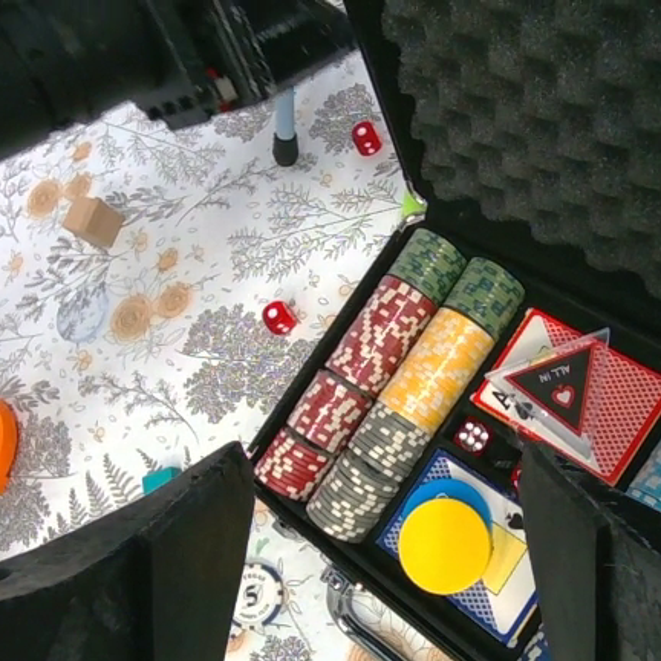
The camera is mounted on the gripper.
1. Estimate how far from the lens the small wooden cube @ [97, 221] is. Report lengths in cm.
Approx. 54.4 cm.
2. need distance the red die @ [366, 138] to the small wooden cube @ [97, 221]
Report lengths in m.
Approx. 0.237 m.
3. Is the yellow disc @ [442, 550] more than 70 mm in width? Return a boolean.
False
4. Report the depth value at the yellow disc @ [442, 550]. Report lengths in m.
Approx. 0.351 m.
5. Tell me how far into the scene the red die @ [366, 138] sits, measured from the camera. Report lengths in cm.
Approx. 48.4 cm.
